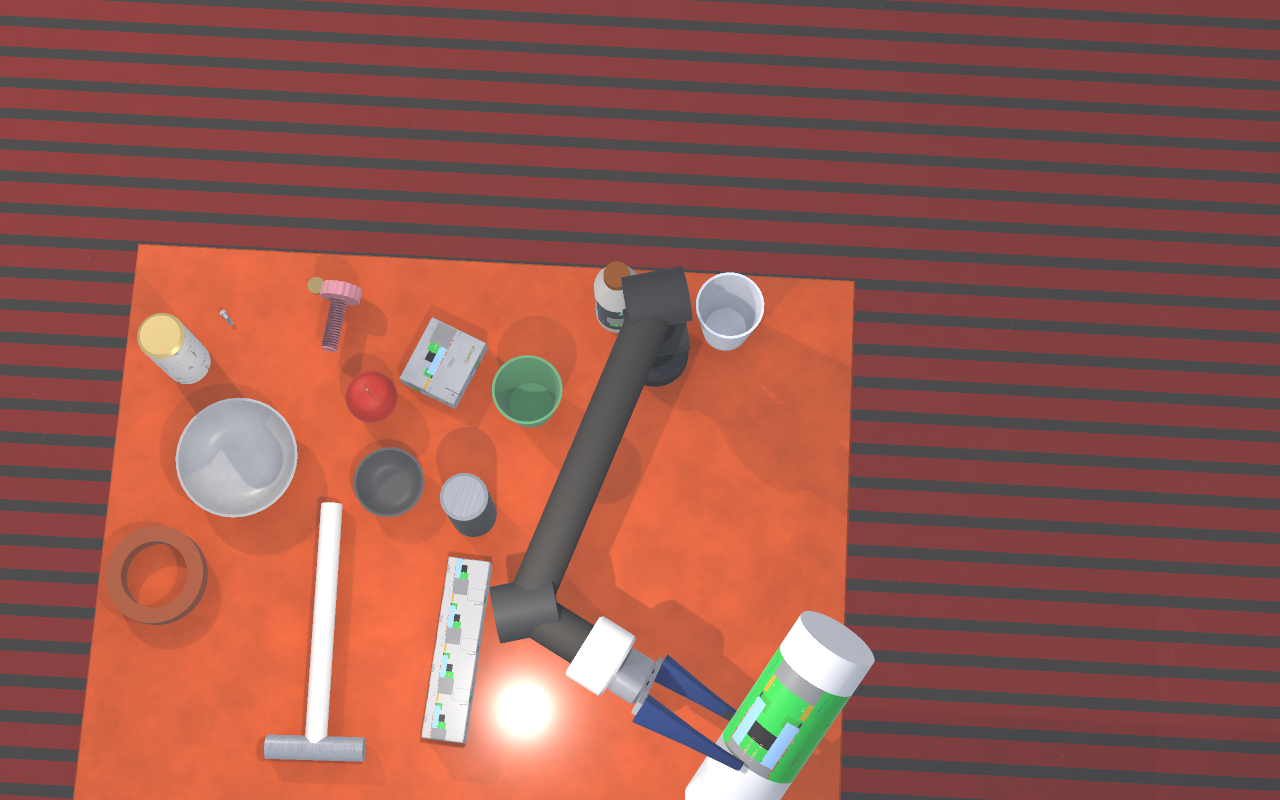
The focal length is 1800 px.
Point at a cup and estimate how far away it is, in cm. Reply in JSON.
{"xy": [527, 390], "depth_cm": 213.0}
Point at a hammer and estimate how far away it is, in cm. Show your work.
Pixel: (321, 661)
Edge pixels: (314, 759), (322, 503)
Apparent size = sqrt((322 - 314)^2 + (759 - 503)^2) = 256 px
Real size ≈ 28.9 cm
Depth = focal length * real size / apparent size = 1800 * 28.9 / 256 = 203.2 cm
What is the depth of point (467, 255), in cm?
292.6
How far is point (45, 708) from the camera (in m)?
2.767
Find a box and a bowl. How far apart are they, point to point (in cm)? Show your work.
Box: pixel (457, 650), depth ≈ 203.1 cm
Bowl: pixel (236, 457), depth ≈ 211.1 cm
Offset in the image plane ≈ 34.3 cm
Depth offset = 211.1 - 203.1 = 8.0 cm
Distance = sqrt(offset in the image plane^2 + depth offset^2) = sqrt(34.3^2 + 8.0^2) = 35.2 cm
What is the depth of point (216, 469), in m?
2.108
